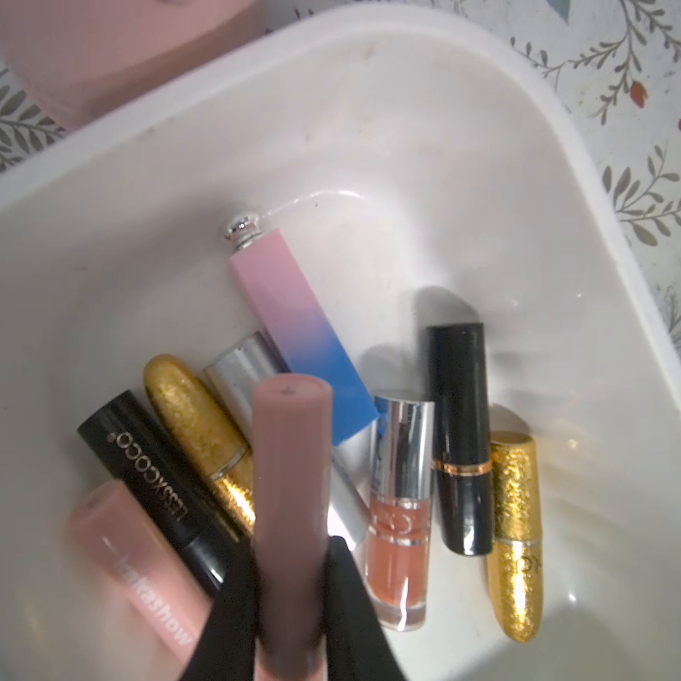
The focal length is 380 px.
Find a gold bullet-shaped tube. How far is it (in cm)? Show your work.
Pixel: (516, 577)
Endpoints: (515, 433), (515, 640)
Size in pixels = 640 − 433 = 207 px
Physical size ≈ 7.4 cm
Depth = focal length × physical size ÷ size in pixels = 380 × 7.4 ÷ 207 = 13.6 cm
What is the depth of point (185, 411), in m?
0.119
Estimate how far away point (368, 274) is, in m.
0.142
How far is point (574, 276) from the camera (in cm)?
9.7
